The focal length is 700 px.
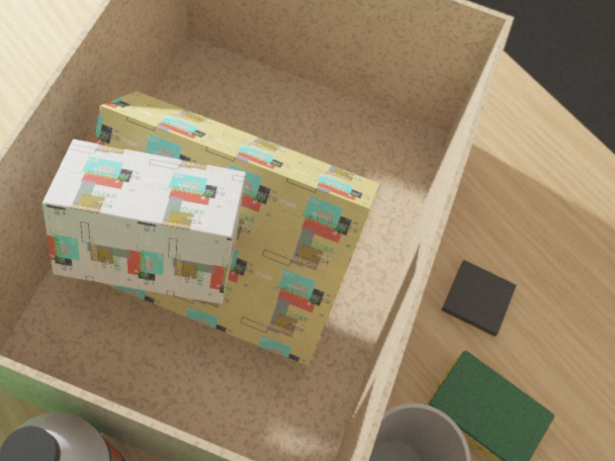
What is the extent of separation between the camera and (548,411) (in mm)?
582

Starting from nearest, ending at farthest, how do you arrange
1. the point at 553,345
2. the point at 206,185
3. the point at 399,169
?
the point at 206,185 < the point at 553,345 < the point at 399,169

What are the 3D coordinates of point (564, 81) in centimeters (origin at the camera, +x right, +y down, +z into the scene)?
(70.1, -40.6, 191.4)

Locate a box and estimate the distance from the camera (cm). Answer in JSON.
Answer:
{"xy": [143, 221], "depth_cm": 43.6}

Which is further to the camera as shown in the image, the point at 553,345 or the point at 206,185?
the point at 553,345

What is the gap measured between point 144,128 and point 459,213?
12.63 inches

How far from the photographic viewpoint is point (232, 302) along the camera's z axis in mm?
555

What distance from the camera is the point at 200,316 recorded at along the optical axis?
0.566 meters

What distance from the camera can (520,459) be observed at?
56.3 centimetres

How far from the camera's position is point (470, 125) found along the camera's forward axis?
530 millimetres

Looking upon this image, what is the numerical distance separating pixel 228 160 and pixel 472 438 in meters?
0.300

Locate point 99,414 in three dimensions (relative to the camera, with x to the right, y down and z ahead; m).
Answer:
(-0.133, 0.117, 0.447)

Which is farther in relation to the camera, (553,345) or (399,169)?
(399,169)

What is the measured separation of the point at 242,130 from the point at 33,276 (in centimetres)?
24.2

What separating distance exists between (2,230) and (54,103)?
3.96 inches

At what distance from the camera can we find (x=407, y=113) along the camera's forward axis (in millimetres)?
714

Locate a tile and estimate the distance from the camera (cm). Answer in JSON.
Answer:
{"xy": [479, 298], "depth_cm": 63.6}

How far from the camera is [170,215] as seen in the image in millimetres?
442

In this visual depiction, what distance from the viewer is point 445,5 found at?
57.7 centimetres
